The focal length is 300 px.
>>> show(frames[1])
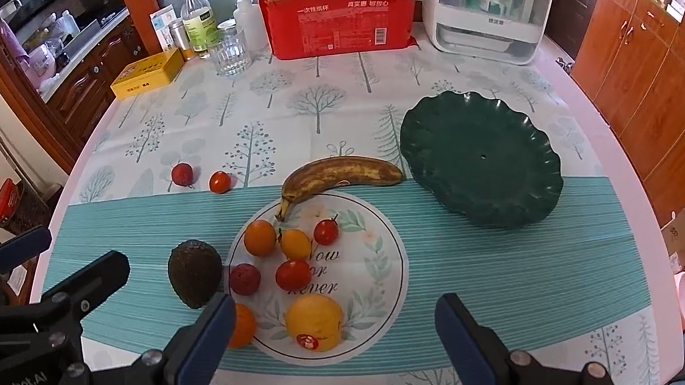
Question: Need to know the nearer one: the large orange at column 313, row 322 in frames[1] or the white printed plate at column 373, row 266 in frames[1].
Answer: large orange

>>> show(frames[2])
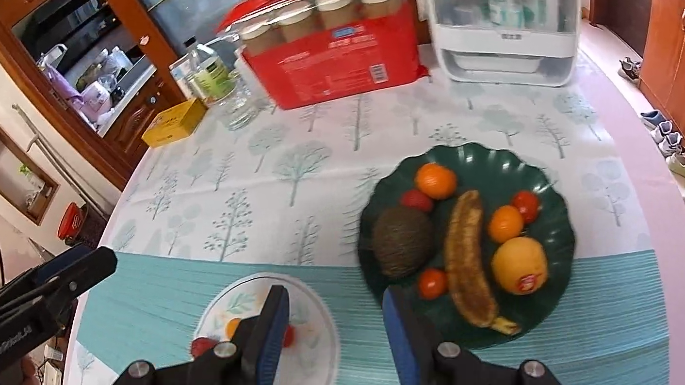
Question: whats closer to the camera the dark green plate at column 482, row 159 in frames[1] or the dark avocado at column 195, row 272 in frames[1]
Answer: dark avocado

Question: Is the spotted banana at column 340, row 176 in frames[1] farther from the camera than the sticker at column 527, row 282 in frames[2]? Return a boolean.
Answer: True

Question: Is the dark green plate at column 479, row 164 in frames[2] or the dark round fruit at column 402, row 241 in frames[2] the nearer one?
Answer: dark round fruit

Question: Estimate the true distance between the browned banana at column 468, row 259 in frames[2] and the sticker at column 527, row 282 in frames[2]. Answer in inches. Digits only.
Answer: 2.4

